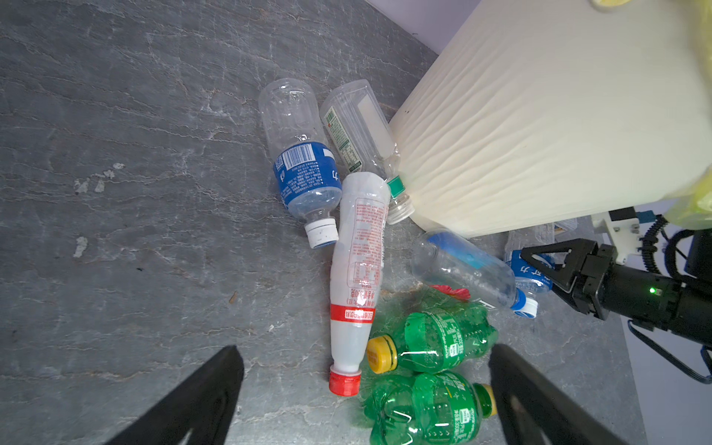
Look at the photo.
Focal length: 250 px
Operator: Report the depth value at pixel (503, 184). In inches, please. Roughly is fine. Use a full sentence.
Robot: The range from the camera to pixel (503, 184) is 9 in.
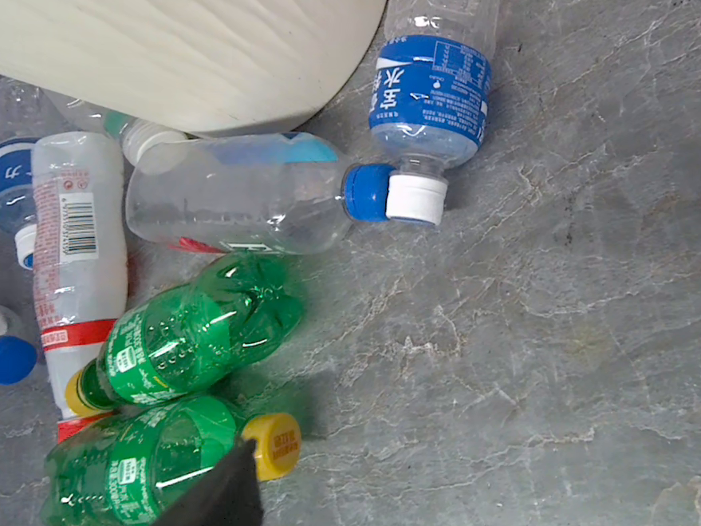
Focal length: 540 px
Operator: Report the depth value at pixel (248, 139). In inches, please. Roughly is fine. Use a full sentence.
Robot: The range from the camera to pixel (248, 139) is 13 in.
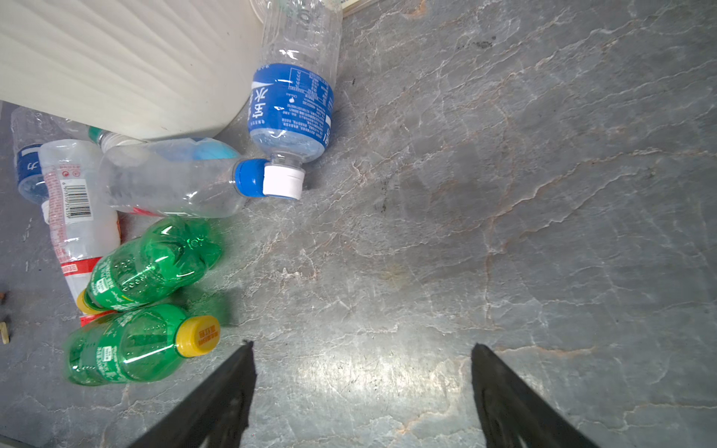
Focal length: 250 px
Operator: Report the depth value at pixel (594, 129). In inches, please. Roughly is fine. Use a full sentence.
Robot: The range from the camera to pixel (594, 129) is 7 in.
